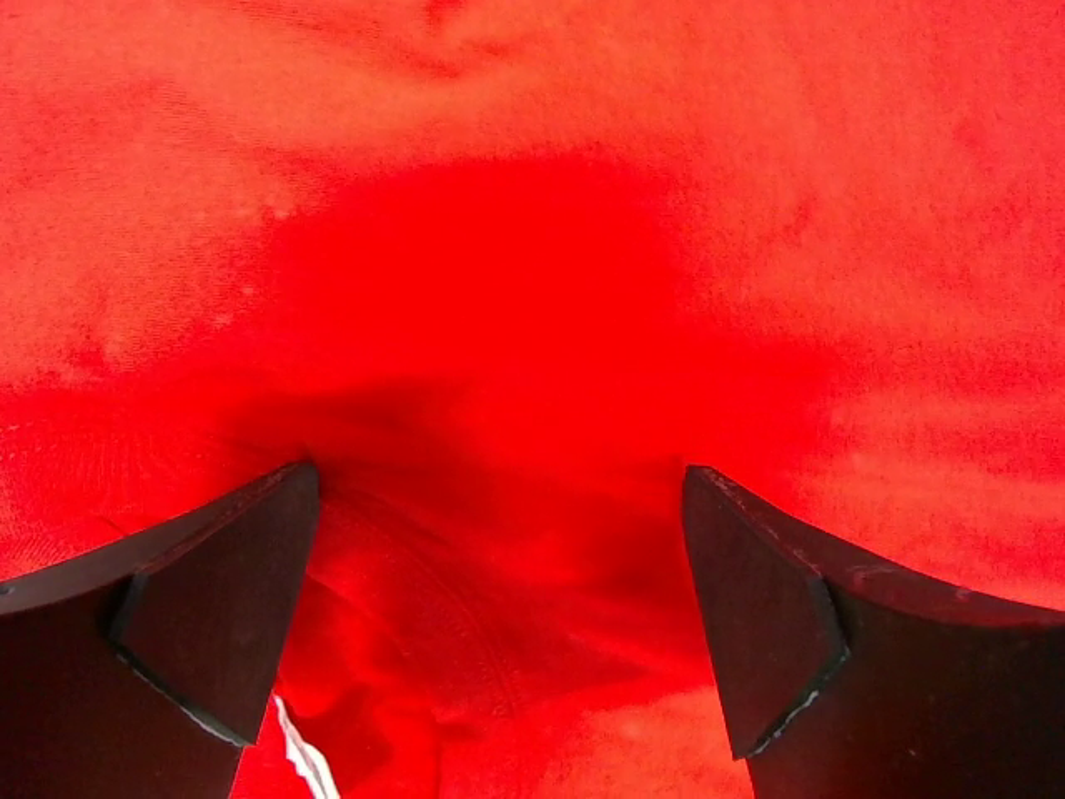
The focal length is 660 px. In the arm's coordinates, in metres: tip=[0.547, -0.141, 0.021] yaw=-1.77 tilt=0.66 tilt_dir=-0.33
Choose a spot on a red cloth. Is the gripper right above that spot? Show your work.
Red cloth: at (508, 258)
Where the gripper would land: (496, 479)
Error right in the image ≈ 0.002 m
Error up in the image ≈ 0.048 m
Image right, in the arm's axes = (cos(yaw), sin(yaw)) = (cos(-1.77), sin(-1.77)) = (-0.198, -0.980)
Image up, in the arm's axes = (-sin(yaw), cos(yaw)) = (0.980, -0.198)
Move = error right · image right + error up · image up = 0.002 · (-0.198, -0.980) + 0.048 · (0.980, -0.198) = (0.047, -0.011) m
Target = tip + move = (0.547, -0.141) + (0.047, -0.011) = (0.594, -0.152) m
Distance to move = √(0.047² + (-0.011)²) = 0.048 m
Lined up (within 0.02 m)? 0.048 ≥ 0.02, so no
